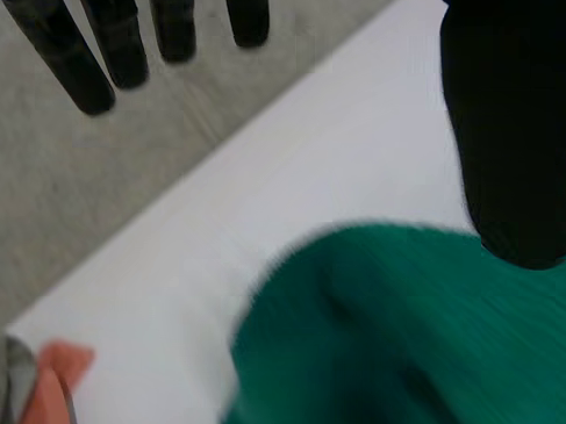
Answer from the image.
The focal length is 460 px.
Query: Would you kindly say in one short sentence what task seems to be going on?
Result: The gripper seems to be reaching for or handling a green cloth on a white surface.
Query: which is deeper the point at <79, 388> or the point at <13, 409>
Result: the point at <79, 388>
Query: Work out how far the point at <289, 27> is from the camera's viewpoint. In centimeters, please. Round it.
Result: about 67 centimeters
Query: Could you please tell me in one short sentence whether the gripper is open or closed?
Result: The gripper is open, with its black fingers spread well apart.
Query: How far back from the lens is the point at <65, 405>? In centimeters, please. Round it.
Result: about 35 centimeters
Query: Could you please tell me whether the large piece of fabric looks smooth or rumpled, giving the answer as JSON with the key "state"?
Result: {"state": "rumpled"}
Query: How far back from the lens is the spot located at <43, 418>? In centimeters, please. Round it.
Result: about 33 centimeters
